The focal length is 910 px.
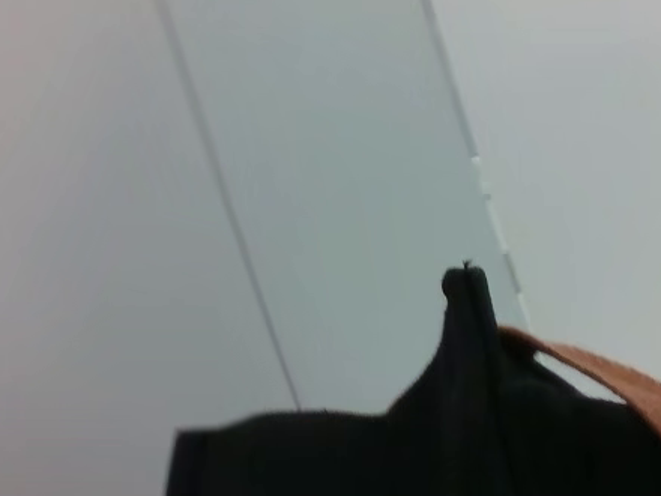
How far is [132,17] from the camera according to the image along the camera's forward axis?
1.976 feet

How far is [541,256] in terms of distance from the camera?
0.960 metres

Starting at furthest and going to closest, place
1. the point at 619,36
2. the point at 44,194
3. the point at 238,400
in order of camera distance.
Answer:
the point at 619,36, the point at 238,400, the point at 44,194

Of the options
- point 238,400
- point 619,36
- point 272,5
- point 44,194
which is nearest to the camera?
point 44,194

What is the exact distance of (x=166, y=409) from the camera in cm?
54.3

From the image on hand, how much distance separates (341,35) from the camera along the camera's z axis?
815 millimetres

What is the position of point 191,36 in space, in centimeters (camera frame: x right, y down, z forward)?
(-9.8, -14.8, 64.8)

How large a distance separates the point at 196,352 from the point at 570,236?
0.500 meters

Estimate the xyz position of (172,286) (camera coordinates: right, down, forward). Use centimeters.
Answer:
(-10.0, 2.4, 57.2)

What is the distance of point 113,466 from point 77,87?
0.734 ft

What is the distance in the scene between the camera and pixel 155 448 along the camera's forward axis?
1.739ft

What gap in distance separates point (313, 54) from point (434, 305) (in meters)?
0.250

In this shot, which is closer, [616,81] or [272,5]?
[272,5]

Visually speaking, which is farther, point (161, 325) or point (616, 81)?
point (616, 81)

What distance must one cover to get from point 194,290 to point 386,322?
0.741 feet

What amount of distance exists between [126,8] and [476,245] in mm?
461

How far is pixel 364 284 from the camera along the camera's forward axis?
0.751m

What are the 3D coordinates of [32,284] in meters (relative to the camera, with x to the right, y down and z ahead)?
(-0.159, 0.020, 0.485)

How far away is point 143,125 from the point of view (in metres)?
0.586

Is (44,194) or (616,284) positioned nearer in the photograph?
(44,194)

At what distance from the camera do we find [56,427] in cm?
47.9

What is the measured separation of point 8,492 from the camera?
0.448 meters

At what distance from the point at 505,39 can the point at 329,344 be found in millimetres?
415
